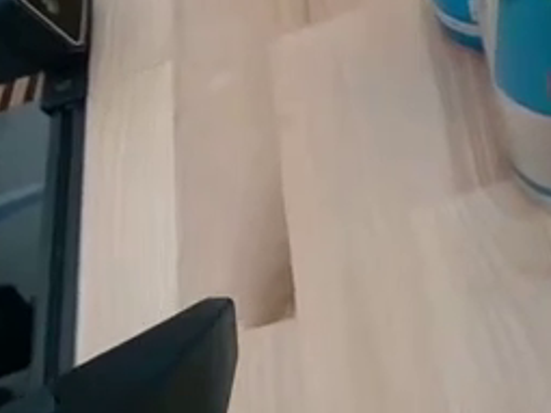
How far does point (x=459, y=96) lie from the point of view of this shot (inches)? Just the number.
10.5
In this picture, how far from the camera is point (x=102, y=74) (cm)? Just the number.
34.6
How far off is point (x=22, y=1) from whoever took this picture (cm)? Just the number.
31.5
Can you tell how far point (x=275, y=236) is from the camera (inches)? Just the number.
10.7
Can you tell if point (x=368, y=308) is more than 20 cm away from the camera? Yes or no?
yes
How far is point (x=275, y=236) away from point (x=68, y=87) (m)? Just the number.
0.140
